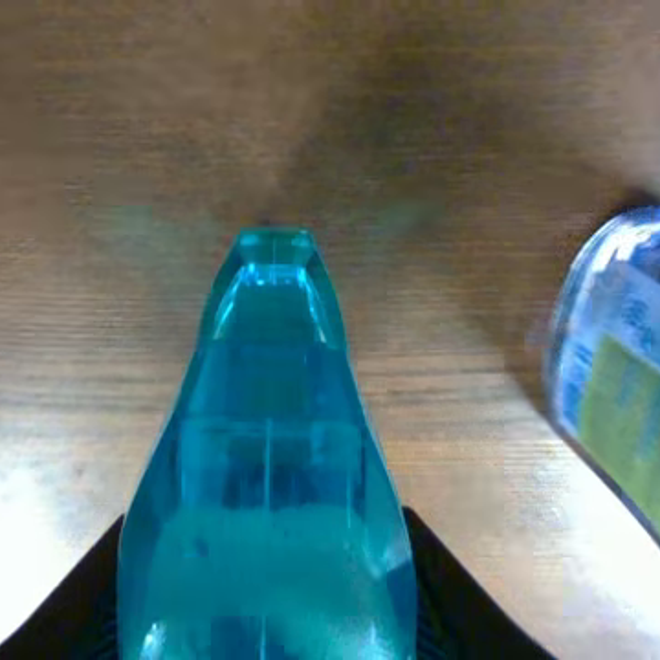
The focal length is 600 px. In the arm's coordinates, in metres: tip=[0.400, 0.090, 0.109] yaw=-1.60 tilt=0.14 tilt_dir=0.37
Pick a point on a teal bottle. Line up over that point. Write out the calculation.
Teal bottle: pixel (266, 574)
Going straight down, the gripper lands at: (288, 319)
Gap right in the image ~ 0.002 m
Gap up in the image ~ 0.017 m, ignoring height (the point only appears below the landing spot because of the viewpoint)
Image right, in the arm's axes = (cos(yaw), sin(yaw)) = (cos(-1.60), sin(-1.60)) = (-0.029, -1.000)
Image up, in the arm's axes = (-sin(yaw), cos(yaw)) = (1.000, -0.029)
Move = gap right * image right + gap up * image up = 0.002 * (-0.029, -1.000) + 0.017 * (1.000, -0.029) = (0.017, -0.002) m
Goal = tip + move = (0.400, 0.090) + (0.017, -0.002) = (0.417, 0.088) m
Distance to move = sqrt(0.017**2 + (-0.002)**2) = 0.017 m
Already lined up (within 0.02 m)? 0.017 < 0.02, so yes
